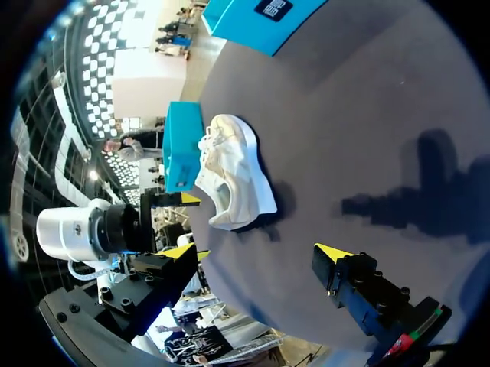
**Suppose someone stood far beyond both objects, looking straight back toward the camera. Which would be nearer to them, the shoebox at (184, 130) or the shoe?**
the shoebox

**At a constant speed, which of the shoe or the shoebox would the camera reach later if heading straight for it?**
the shoebox

